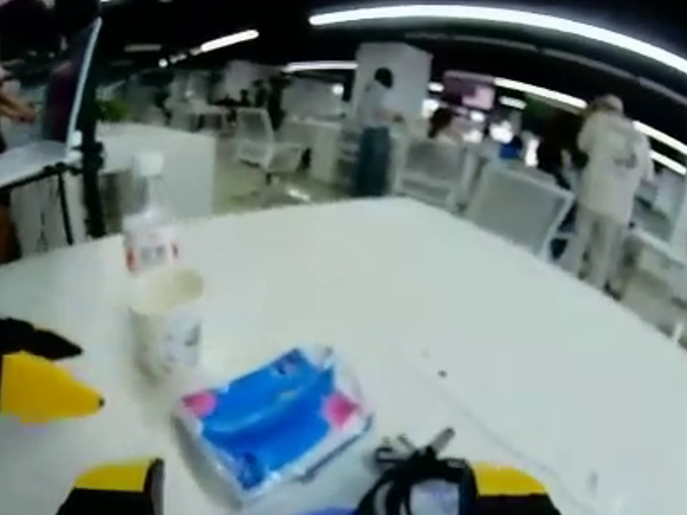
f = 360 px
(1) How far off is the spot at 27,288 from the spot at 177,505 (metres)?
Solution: It comes to 0.385 m.
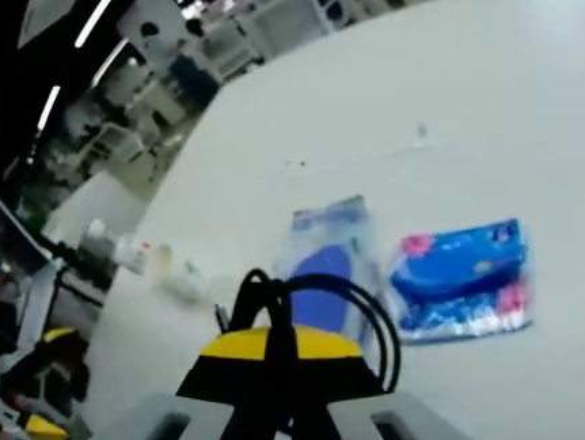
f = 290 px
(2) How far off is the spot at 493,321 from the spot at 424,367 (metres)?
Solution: It comes to 0.072 m.
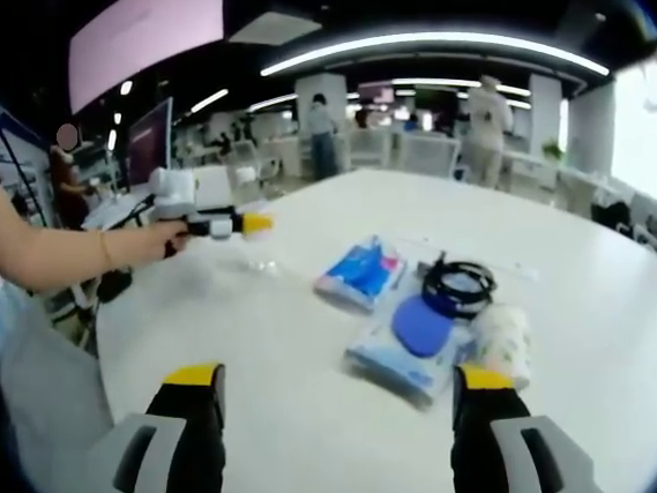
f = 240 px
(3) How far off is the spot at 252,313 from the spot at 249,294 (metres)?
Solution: It comes to 0.044 m.
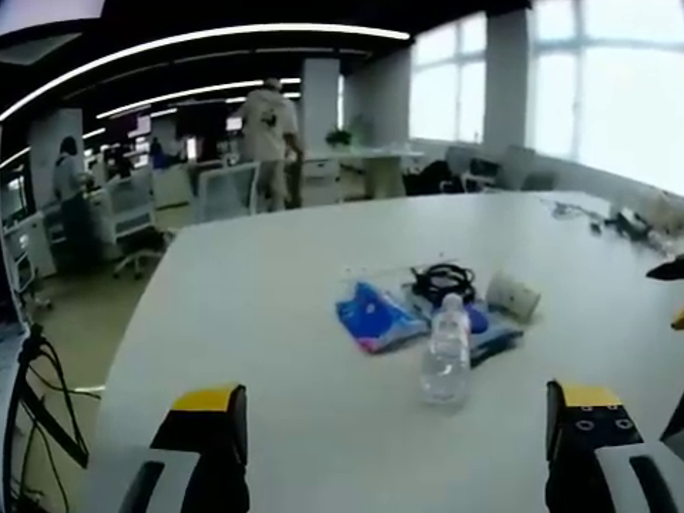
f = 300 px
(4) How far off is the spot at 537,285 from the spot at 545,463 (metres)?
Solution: It comes to 0.419 m.
